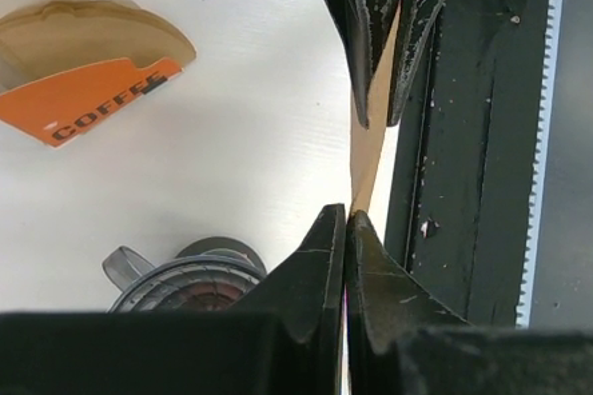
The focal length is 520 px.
end effector tip to the package at (50, 59) distance ... 33.7 cm
